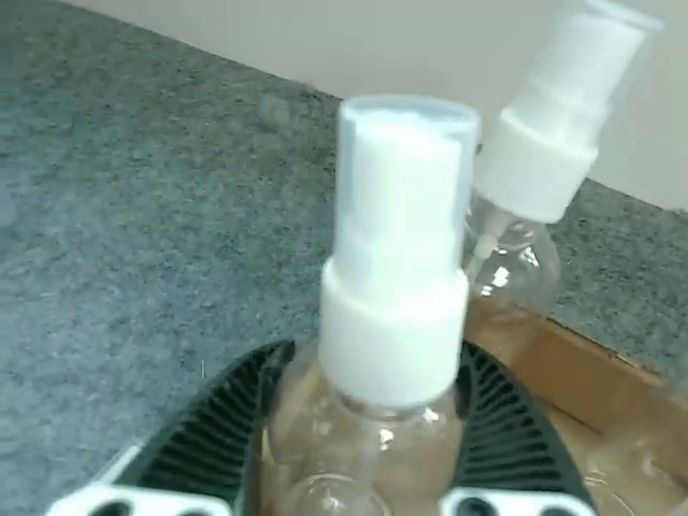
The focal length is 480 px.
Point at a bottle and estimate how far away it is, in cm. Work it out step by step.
Pixel: (535, 160)
Endpoints: (481, 152), (577, 190)
Size in pixels = sqrt((577 - 481)**2 + (190 - 152)**2) = 103 px
Actual size ~ 2.1 cm
Distance from the camera = focal length * actual size / size in pixels = 480 * 2.1 / 103 = 9.8 cm
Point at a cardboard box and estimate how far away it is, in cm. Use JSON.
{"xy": [600, 398], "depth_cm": 17.5}
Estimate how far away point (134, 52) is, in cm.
33.8
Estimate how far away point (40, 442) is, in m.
0.17
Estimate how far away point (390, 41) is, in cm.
28.7
